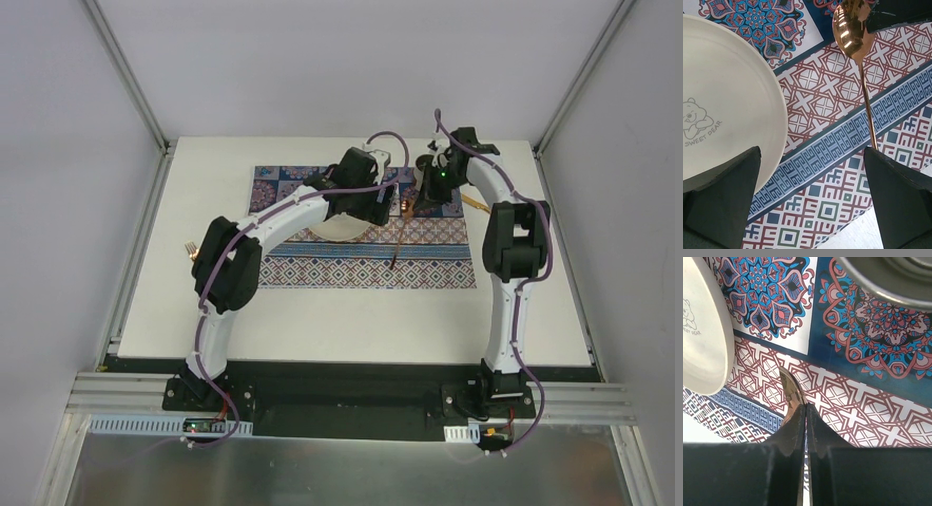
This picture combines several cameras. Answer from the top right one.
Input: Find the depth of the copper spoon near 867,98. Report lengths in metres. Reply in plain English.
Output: From the lens, the copper spoon near 867,98 is about 0.239 metres away.
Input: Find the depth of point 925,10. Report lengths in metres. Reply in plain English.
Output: From the lens, point 925,10 is about 0.148 metres away.
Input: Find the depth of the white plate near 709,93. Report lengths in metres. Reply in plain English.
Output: From the lens, the white plate near 709,93 is about 0.218 metres away.
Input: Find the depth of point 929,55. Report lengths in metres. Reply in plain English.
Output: From the lens, point 929,55 is about 0.260 metres away.
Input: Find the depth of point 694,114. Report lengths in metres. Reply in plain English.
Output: From the lens, point 694,114 is about 0.217 metres away.
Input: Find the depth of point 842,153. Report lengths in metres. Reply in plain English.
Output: From the lens, point 842,153 is about 0.258 metres away.
